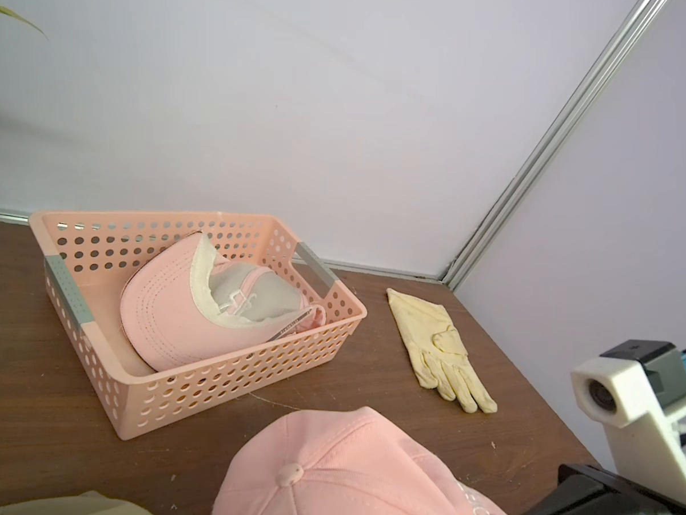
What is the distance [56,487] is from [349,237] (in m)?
0.56

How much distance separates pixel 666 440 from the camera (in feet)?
0.65

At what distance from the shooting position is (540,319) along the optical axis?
2.479 ft

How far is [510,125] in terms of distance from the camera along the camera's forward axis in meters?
0.74

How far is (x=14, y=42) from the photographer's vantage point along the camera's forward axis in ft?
1.28

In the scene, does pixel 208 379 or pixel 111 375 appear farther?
pixel 208 379

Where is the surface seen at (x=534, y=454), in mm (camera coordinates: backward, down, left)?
(-543, 270, -280)

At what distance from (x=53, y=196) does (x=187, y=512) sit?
403 mm

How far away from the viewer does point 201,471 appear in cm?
30.8

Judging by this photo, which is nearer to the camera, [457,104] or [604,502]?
[604,502]

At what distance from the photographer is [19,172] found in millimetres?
448

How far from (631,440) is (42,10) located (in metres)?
0.57

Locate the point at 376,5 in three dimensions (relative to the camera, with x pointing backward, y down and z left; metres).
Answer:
(-0.522, -0.286, -0.040)

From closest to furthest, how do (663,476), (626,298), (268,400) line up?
(663,476) < (268,400) < (626,298)

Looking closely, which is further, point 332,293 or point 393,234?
point 393,234

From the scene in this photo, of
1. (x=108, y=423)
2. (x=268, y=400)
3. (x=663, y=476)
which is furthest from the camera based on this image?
(x=268, y=400)

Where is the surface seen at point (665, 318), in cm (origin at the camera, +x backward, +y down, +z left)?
(-60.7, 9.1, -49.8)

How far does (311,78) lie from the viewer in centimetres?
53.6

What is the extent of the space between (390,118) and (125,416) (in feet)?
1.71

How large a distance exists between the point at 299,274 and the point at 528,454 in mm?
407

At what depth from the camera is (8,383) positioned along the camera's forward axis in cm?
29.5

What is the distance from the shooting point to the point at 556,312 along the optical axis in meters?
0.74

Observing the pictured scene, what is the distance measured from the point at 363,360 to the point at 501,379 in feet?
0.97
